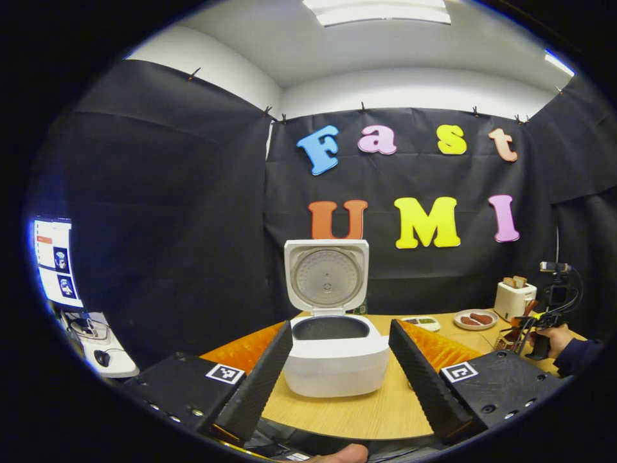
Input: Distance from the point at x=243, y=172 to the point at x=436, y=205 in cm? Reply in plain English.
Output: Between the point at x=436, y=205 and the point at x=243, y=172, the distance is 104.3 cm.
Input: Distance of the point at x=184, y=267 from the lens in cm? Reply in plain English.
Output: The point at x=184, y=267 appears at a camera distance of 75.3 cm.
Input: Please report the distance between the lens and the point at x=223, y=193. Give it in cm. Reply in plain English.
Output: From where the picture was taken, the point at x=223, y=193 is about 93.2 cm away.
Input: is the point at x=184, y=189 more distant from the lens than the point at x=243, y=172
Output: No.
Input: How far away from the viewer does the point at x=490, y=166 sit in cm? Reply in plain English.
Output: The point at x=490, y=166 sits 77.1 cm from the camera.
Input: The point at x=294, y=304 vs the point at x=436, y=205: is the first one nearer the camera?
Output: Yes.
